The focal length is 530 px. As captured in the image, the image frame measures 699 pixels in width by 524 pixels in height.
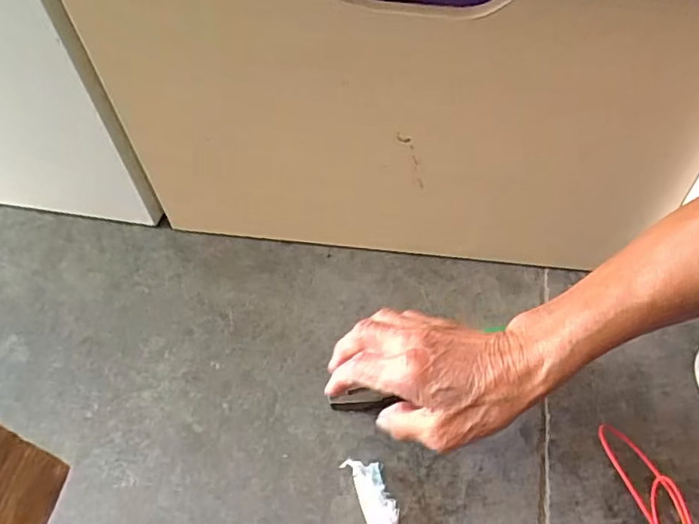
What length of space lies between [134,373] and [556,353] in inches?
14.16

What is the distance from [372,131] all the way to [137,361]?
0.285 meters

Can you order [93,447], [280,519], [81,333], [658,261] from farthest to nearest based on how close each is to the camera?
[81,333] → [93,447] → [280,519] → [658,261]

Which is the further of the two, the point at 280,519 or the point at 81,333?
the point at 81,333

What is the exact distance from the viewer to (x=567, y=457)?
0.410 meters

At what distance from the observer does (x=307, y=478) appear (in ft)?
1.378

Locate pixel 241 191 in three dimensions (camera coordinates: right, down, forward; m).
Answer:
(-0.096, -0.065, 0.510)

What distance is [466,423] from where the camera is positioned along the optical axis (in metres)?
0.306

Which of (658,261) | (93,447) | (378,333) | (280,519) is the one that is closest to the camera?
(658,261)

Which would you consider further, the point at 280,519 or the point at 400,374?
the point at 280,519

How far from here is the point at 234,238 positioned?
0.567 meters

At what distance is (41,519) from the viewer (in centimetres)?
23.4

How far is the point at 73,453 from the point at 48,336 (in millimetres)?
120

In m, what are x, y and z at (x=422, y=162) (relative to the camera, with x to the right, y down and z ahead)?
(0.063, -0.084, 0.447)

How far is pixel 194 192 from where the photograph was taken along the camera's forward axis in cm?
51.9

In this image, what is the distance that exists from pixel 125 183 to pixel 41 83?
111 millimetres

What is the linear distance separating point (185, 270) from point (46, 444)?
0.182 m

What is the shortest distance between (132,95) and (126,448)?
0.278m

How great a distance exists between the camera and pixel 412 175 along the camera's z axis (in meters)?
0.460

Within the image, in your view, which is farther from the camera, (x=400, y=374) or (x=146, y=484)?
(x=146, y=484)

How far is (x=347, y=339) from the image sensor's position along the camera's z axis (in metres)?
0.371

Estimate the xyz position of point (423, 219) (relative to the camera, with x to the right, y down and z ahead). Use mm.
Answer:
(71, -40, 498)

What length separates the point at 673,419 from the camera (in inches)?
16.49
